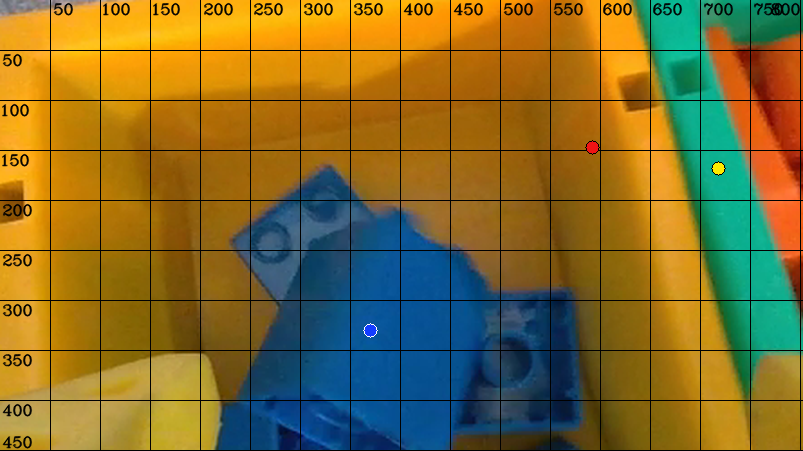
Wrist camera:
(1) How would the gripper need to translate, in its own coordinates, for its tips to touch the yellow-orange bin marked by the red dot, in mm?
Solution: 23 mm right, 5 mm up and 62 mm forward
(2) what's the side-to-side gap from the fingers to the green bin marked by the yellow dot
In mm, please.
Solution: 42 mm right
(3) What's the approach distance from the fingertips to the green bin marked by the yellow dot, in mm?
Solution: roughly 43 mm
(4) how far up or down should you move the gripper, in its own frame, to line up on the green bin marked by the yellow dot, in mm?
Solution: 11 mm up
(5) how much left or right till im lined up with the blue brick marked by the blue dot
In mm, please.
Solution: 22 mm left
